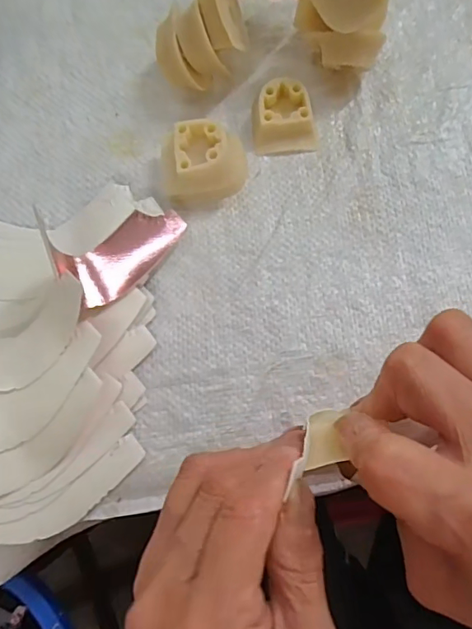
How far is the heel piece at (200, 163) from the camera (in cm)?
28.7
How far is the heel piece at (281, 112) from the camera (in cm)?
30.3
